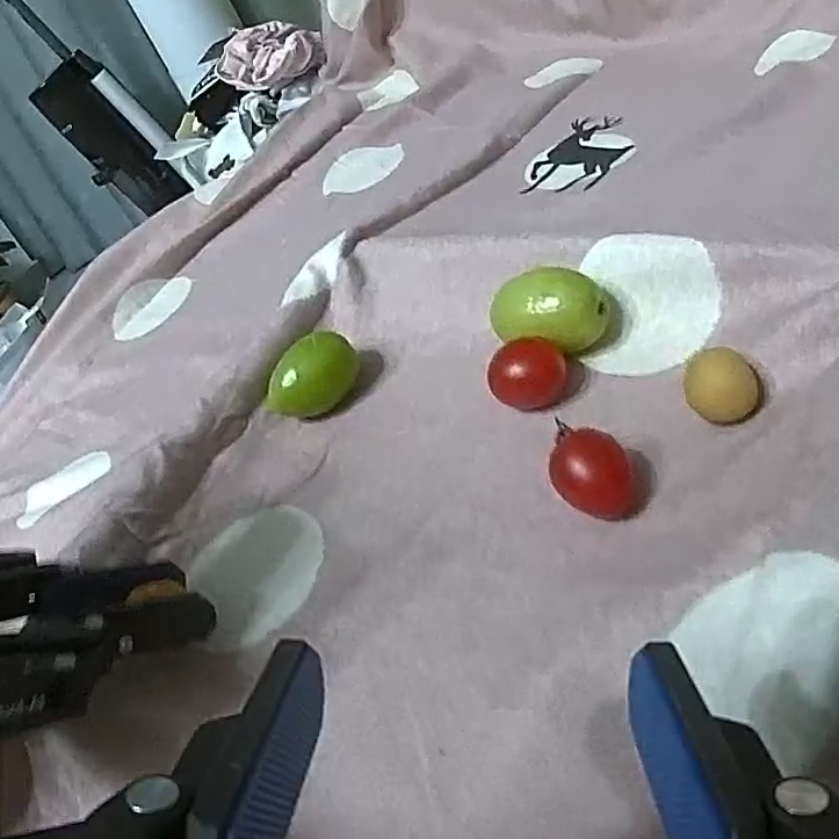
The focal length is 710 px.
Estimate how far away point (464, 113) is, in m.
0.514
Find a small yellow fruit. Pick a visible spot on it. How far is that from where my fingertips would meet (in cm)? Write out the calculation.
Where the fingertips would meet: pixel (488, 674), depth ≈ 12.9 cm
Small yellow fruit: pixel (718, 383), depth ≈ 23.1 cm
Ahead = object depth - fingertip depth = 23.1 - 12.9 = 10.2 cm
Right of the fingertips ≈ 7.9 cm
Down from the fingertips ≈ -6.9 cm
Distance = sqrt(ahead^2 + right^2 + down^2) = sqrt(10.2^2 + 7.9^2 + (-6.9)^2) = 14.6 cm
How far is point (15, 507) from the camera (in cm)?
37.2
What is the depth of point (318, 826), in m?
0.193
